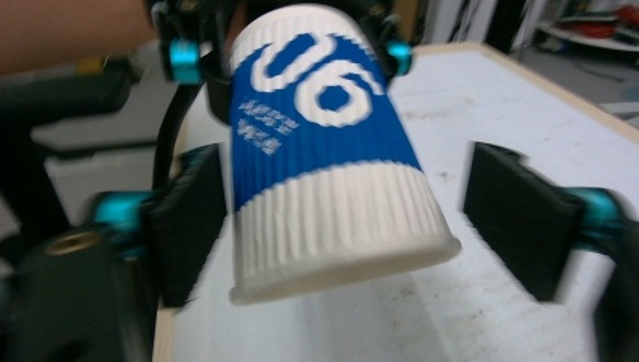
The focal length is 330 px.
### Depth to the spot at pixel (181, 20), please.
12.9 cm

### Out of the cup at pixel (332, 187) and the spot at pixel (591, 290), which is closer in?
The cup at pixel (332, 187)

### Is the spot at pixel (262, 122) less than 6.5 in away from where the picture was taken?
Yes

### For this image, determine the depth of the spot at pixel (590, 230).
7.1 cm

